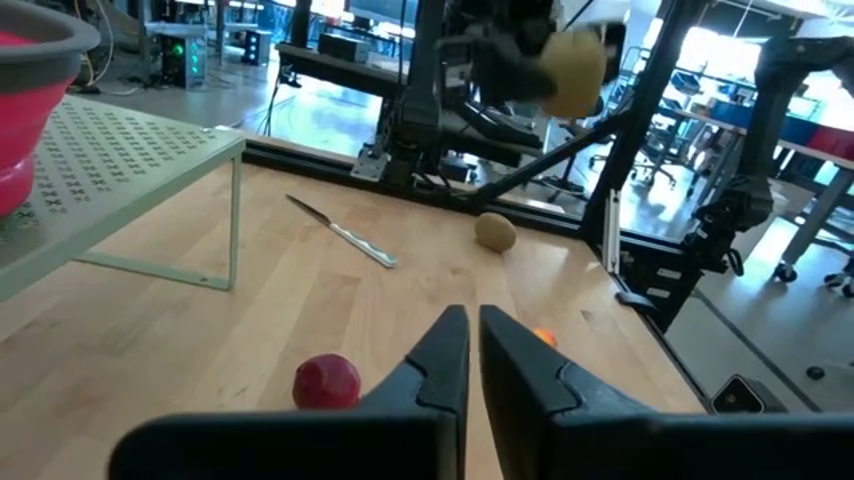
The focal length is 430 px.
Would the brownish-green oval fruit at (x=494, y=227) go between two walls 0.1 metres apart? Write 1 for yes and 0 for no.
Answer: 1
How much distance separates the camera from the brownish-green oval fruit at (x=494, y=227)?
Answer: 0.651 metres
